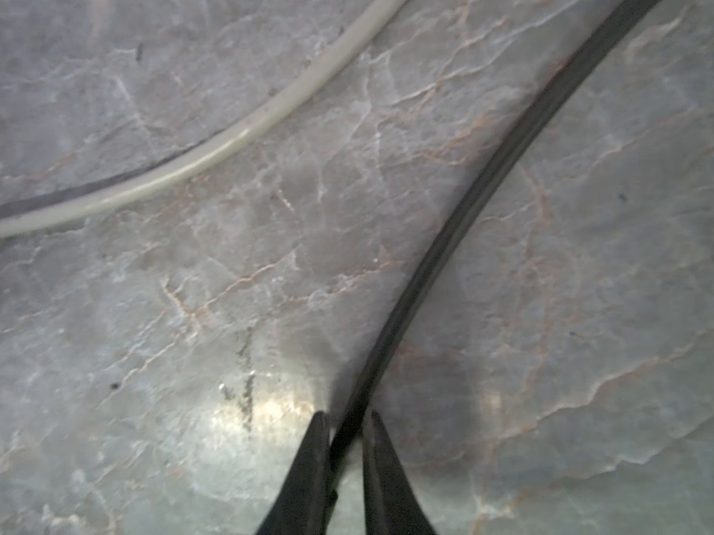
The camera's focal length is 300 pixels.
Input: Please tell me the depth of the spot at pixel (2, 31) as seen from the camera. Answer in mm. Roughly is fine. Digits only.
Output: 99
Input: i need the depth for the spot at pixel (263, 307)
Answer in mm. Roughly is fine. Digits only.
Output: 100
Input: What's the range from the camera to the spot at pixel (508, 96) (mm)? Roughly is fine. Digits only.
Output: 83
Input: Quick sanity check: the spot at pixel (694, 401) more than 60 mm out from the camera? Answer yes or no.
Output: Yes
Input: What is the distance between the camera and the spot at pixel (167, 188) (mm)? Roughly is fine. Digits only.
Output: 99
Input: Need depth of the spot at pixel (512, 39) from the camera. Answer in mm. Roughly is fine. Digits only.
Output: 81
